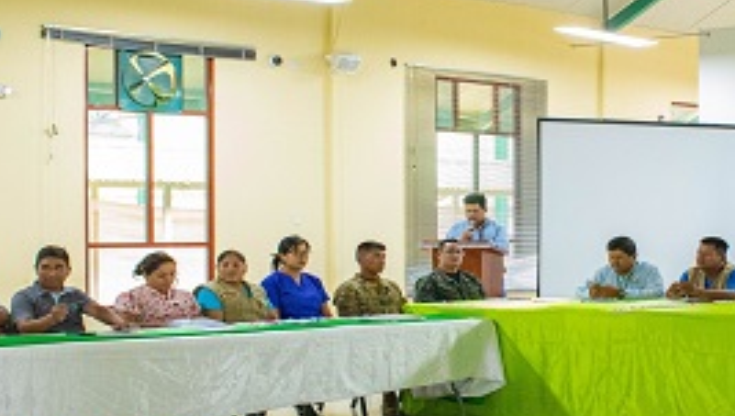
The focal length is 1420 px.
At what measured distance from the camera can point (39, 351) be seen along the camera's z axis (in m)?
5.69

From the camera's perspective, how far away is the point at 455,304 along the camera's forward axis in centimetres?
754

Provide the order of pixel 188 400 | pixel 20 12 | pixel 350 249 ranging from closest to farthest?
pixel 188 400 → pixel 20 12 → pixel 350 249

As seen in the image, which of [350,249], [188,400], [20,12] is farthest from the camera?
[350,249]

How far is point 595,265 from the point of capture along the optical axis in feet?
31.0

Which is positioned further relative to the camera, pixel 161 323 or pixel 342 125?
pixel 342 125

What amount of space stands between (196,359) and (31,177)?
3736mm

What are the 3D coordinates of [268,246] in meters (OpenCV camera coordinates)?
(-0.72, 0.29, 10.58)

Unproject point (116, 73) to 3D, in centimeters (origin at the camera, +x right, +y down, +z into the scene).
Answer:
(-166, -90, 985)

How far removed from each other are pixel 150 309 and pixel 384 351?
1130 mm

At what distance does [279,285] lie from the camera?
7573 mm

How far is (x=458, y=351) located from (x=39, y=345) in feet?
6.99

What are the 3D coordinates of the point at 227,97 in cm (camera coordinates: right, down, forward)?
(-98, -78, 1034)

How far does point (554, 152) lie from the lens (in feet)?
30.5

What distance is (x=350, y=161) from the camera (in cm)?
1101

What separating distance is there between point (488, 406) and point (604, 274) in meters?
1.11

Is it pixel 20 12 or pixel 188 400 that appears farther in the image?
pixel 20 12

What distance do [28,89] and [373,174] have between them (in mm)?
2839

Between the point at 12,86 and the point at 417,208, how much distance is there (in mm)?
3451

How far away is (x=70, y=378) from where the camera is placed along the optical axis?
5736mm

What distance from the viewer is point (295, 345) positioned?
6318mm

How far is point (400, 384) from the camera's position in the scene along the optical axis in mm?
6742

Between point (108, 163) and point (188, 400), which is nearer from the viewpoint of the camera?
point (188, 400)
